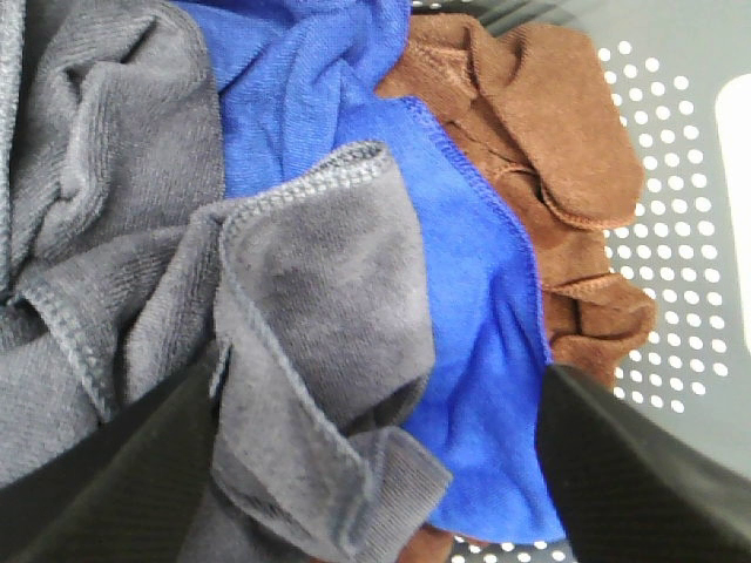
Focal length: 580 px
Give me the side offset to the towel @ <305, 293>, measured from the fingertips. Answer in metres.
left by 0.020

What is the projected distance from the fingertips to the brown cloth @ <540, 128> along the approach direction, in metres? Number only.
0.152

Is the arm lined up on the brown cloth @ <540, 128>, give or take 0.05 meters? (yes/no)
No.

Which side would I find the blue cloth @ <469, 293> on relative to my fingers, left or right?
right

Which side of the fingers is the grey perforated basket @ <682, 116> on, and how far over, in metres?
right by 0.131

